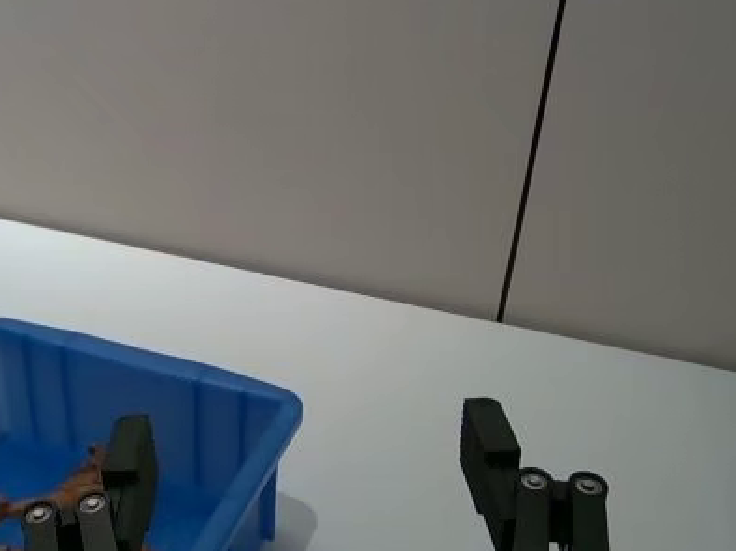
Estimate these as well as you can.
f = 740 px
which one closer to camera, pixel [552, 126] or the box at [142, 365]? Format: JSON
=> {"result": "box at [142, 365]"}
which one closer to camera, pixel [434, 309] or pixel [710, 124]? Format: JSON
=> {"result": "pixel [710, 124]"}
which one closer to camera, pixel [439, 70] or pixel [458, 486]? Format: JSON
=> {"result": "pixel [458, 486]"}
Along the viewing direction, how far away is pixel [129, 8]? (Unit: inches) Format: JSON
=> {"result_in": 20.5}
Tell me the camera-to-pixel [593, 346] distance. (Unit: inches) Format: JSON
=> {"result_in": 21.0}
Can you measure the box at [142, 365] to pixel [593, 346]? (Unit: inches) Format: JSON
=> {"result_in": 12.7}
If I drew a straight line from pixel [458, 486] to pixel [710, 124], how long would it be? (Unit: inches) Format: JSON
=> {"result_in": 10.7}
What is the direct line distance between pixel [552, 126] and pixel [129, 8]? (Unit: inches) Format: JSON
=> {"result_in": 12.3}
